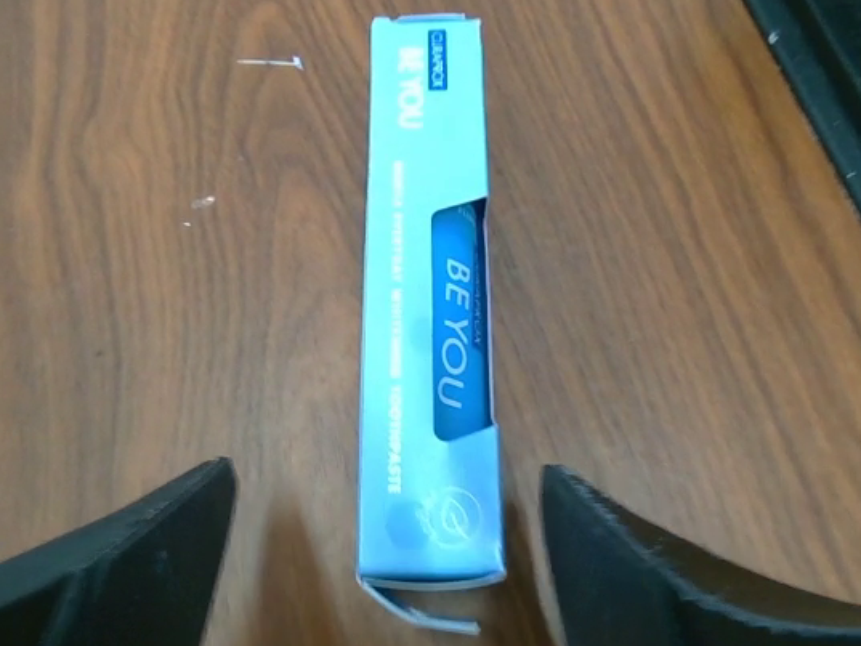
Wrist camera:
1. Gripper fingertips to the blue toothpaste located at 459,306, straight line: more than 0.08 m? Reply YES or NO.
NO.
2. Which direction, right or left, takes the gripper closer to the blue carton located at 430,524?
Right.
3. in the photo, does the blue toothpaste have to go down or up to get to the blue carton located at 430,524?
Down.
